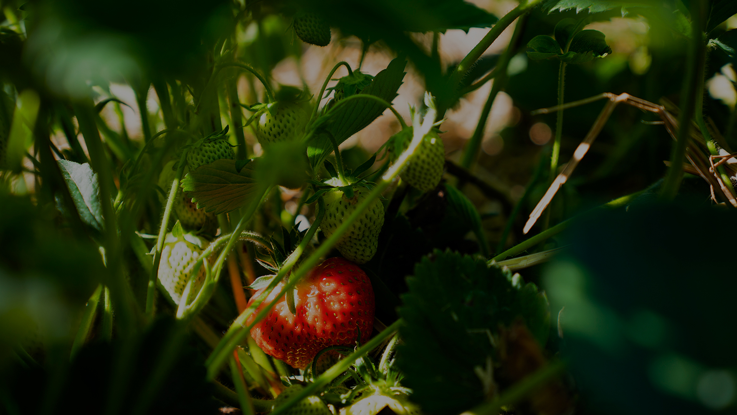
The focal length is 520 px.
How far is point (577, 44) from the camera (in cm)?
16.6
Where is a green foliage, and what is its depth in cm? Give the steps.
Location: (358, 112)
Opposite edges: (309, 159), (406, 63)
Span in pixels = √((406 − 309)² + (159 − 63)²) = 136 px
Actual span ≈ 4.0 cm
Depth = focal length × actual span / span in pixels = 520 × 4.0 / 136 = 15.3 cm
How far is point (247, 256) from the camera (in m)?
0.178
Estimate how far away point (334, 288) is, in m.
0.157
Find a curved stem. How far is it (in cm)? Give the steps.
Location: (315, 256)
Opposite edges: (207, 376), (435, 110)
Span in pixels = √((435 − 207)² + (376 − 110)²) = 350 px
Actual span ≈ 8.3 cm
Depth = focal length × actual span / span in pixels = 520 × 8.3 / 350 = 12.3 cm
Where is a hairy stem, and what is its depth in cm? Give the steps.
Location: (164, 235)
Opposite edges: (146, 314), (184, 150)
Span in pixels = √((184 − 146)² + (314 − 150)²) = 168 px
Actual span ≈ 4.8 cm
Depth = focal length × actual span / span in pixels = 520 × 4.8 / 168 = 14.9 cm
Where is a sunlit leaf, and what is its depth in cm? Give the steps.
Location: (220, 186)
Opposite edges: (182, 187), (257, 185)
Span in pixels = √((257 − 182)² + (187 − 185)²) = 75 px
Actual span ≈ 2.2 cm
Depth = focal length × actual span / span in pixels = 520 × 2.2 / 75 = 15.3 cm
